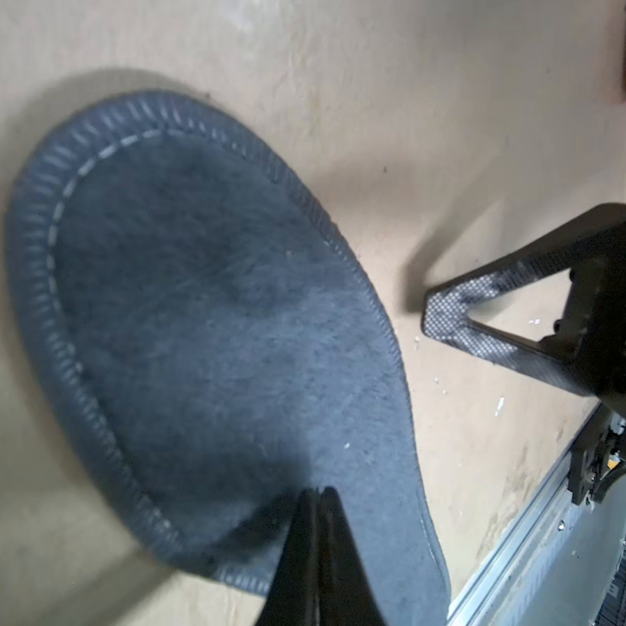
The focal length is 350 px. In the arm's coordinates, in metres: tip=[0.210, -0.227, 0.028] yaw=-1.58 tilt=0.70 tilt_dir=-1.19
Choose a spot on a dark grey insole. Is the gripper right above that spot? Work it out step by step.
Dark grey insole: at (204, 325)
Where the gripper would land: (302, 482)
Offset right in the picture ~ -0.024 m
Offset up in the picture ~ 0.049 m
Picture right, in the arm's axes = (cos(yaw), sin(yaw)) = (cos(-1.58), sin(-1.58)) = (-0.009, -1.000)
Picture up, in the arm's axes = (-sin(yaw), cos(yaw)) = (1.000, -0.009)
Move = offset right * picture right + offset up * picture up = -0.024 * (-0.009, -1.000) + 0.049 * (1.000, -0.009) = (0.049, 0.024) m
New position = tip + move = (0.210, -0.227) + (0.049, 0.024) = (0.259, -0.203) m
Length of the move = sqrt(0.049**2 + 0.024**2) = 0.055 m
Lined up (within 0.02 m)? 0.055 >= 0.02, so no
